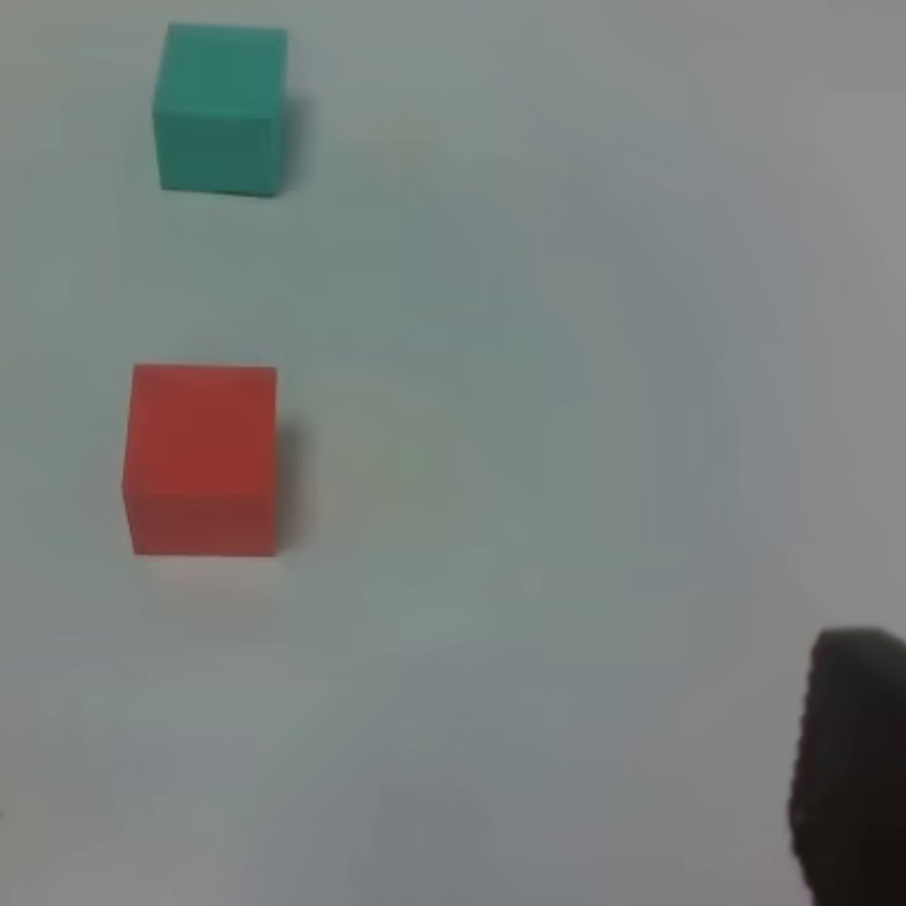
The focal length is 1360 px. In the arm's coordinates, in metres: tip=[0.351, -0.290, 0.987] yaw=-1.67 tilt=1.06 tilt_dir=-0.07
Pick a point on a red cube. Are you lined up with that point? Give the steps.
Red cube: at (202, 457)
Going straight down, the gripper lands: below the image
Offset right in the image ≈ -0.020 m
Offset up in the image ≈ 0.153 m
Image right, in the arm's axes = (cos(yaw), sin(yaw)) = (cos(-1.67), sin(-1.67)) = (-0.099, -0.995)
Image up, in the arm's axes = (-sin(yaw), cos(yaw)) = (0.995, -0.099)
Move = offset right · image right + offset up · image up = -0.020 · (-0.099, -0.995) + 0.153 · (0.995, -0.099) = (0.154, 0.005) m
New position = tip + move = (0.351, -0.290) + (0.154, 0.005) = (0.505, -0.285) m
Length of the move = √(0.154² + 0.005²) = 0.154 m
Lined up (within 0.02 m)? 0.154 ≥ 0.02, so no
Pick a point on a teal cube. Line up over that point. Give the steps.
Teal cube: at (224, 106)
Going straight down, the gripper lands: below the image
Offset right in the image ≈ -0.013 m
Offset up in the image ≈ 0.286 m
Image right, in the arm's axes = (cos(yaw), sin(yaw)) = (cos(-1.67), sin(-1.67)) = (-0.099, -0.995)
Image up, in the arm's axes = (-sin(yaw), cos(yaw)) = (0.995, -0.099)
Move = offset right · image right + offset up · image up = -0.013 · (-0.099, -0.995) + 0.286 · (0.995, -0.099) = (0.286, -0.015) m
New position = tip + move = (0.351, -0.290) + (0.286, -0.015) = (0.637, -0.305) m
Length of the move = √(0.286² + (-0.015)²) = 0.286 m
Lined up before the move (within 0.02 m)? 0.286 ≥ 0.02, so no
